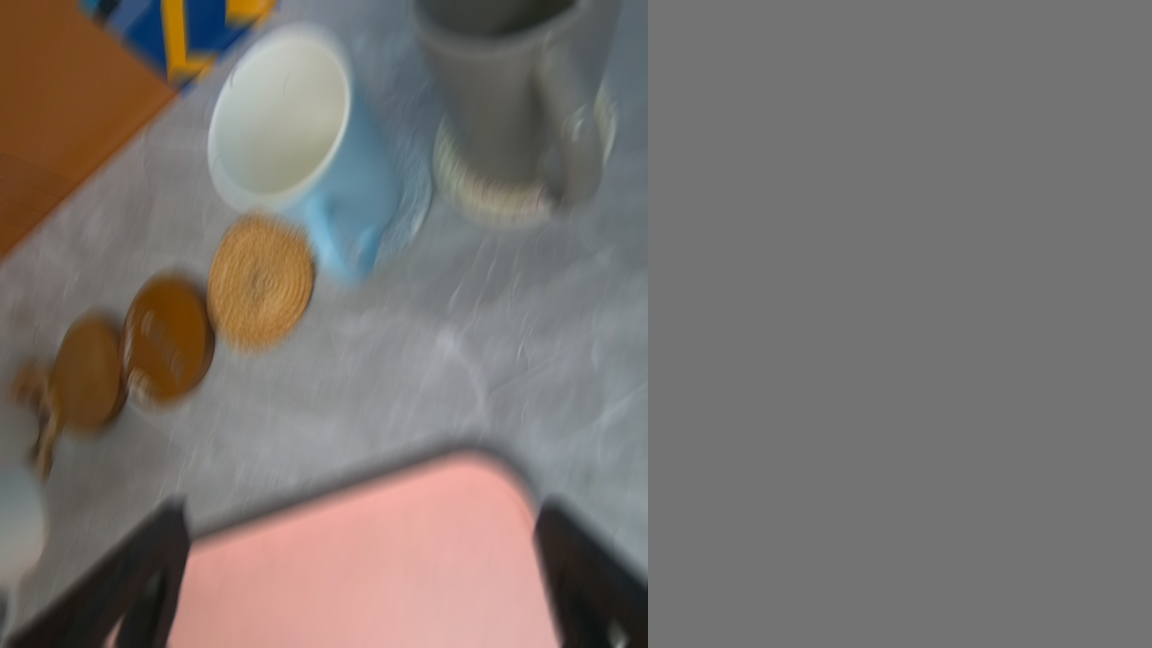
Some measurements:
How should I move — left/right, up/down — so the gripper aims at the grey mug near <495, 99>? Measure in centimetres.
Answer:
Go 5.4 cm right and 9.3 cm up.
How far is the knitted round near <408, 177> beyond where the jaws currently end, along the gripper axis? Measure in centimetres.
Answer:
Estimated 20.8 cm.
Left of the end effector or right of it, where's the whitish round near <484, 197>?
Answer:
Looks like right.
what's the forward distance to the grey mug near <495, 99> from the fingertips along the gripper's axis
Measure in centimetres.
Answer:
10.6 cm along the approach axis.
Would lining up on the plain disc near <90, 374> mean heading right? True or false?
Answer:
false
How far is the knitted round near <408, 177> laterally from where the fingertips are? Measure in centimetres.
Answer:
Probably 3.3 cm right.
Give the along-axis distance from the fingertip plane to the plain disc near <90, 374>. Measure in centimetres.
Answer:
Around 23.8 cm to go.
